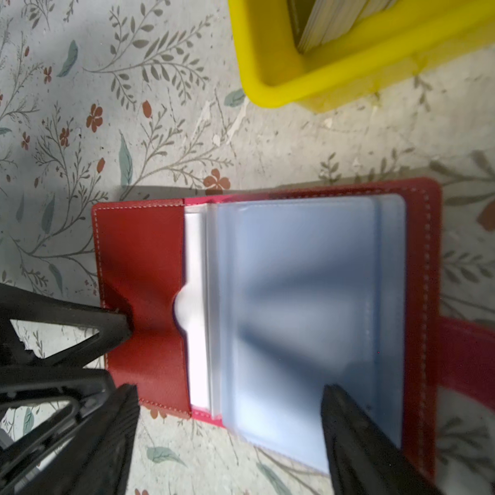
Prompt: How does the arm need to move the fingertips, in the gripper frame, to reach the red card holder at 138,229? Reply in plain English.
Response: The end effector reaches the red card holder at 138,229 with its fingertips after moving 4.7 cm left, 2.7 cm up and 7.3 cm forward.

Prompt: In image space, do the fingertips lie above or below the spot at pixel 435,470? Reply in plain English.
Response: In the image, the fingertips are above the spot at pixel 435,470.

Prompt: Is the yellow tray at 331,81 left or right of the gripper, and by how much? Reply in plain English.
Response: Taken left-right from the claw, the yellow tray is located 2.5 cm right.

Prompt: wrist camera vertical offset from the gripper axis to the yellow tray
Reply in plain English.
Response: From the hand camera's perspective, the yellow tray is offset from the gripper centerline by 9.0 cm up.

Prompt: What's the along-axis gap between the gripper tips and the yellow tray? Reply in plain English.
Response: The approach depth from the fingertips to the yellow tray is about 1.4 cm.

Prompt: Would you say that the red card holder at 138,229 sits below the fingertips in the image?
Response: No.

